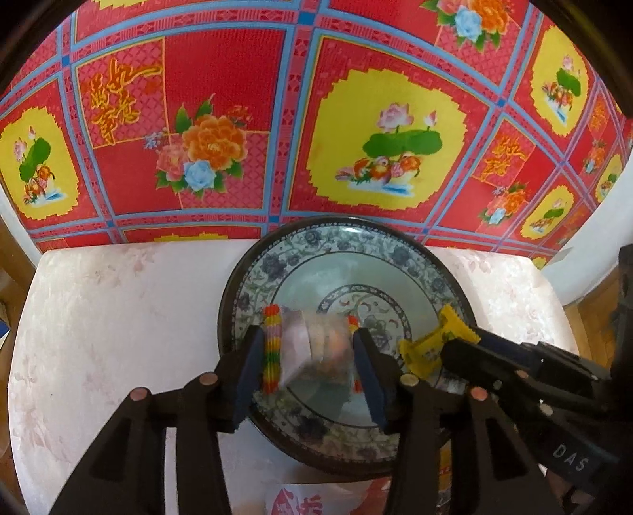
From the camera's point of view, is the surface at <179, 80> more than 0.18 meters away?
No

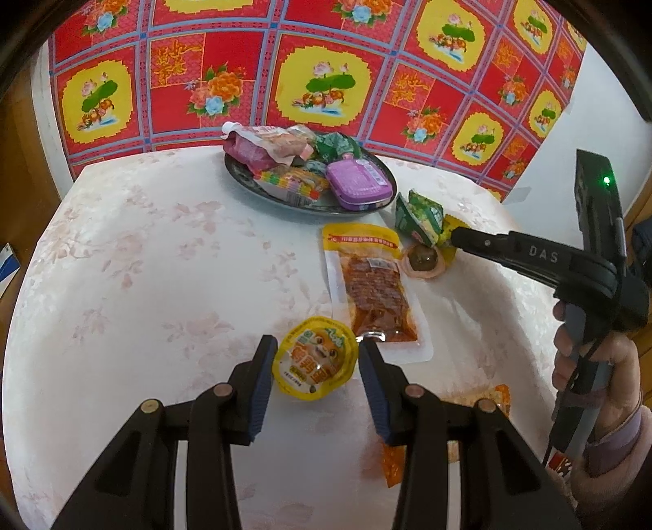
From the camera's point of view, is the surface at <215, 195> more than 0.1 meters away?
Yes

